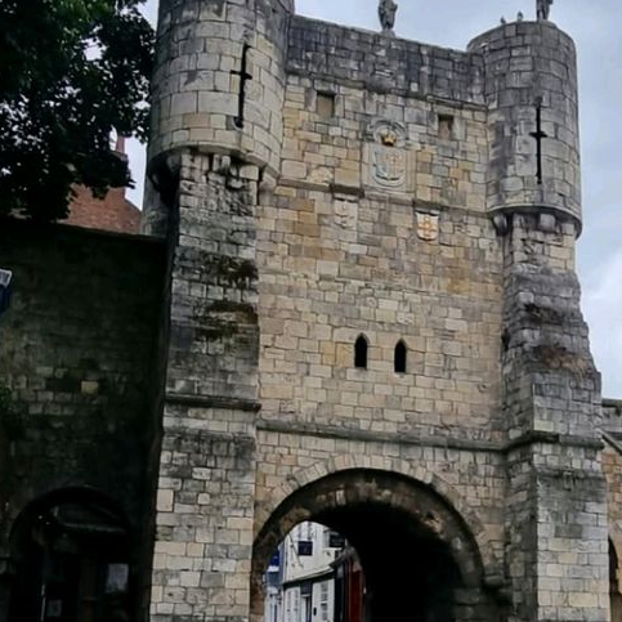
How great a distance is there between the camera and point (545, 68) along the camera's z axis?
57.6 ft

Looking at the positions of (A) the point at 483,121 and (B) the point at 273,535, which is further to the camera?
(A) the point at 483,121

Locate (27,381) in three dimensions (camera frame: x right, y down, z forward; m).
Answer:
(-4.48, 1.12, 16.08)

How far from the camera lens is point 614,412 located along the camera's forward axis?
21.3 meters

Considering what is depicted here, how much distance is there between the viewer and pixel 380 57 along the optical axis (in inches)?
686

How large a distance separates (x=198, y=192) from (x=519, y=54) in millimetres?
6486

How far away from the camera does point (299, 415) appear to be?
50.2 ft

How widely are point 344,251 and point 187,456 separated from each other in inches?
178

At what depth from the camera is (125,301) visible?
16949 mm

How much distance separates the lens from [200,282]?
574 inches

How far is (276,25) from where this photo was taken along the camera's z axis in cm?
1655

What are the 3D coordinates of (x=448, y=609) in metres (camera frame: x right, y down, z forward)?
(2.16, 4.68, 15.87)

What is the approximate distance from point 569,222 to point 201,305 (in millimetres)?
6676

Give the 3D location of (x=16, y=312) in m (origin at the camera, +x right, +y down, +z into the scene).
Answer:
(-4.75, 0.02, 16.39)

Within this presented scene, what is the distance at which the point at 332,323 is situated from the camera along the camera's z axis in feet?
52.2

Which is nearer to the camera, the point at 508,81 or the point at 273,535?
the point at 273,535

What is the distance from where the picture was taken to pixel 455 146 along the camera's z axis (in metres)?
17.4

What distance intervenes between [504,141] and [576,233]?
2022 mm

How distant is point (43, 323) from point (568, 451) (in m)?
8.57

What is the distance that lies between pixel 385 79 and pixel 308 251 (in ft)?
11.5

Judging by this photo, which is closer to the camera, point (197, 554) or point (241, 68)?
point (197, 554)
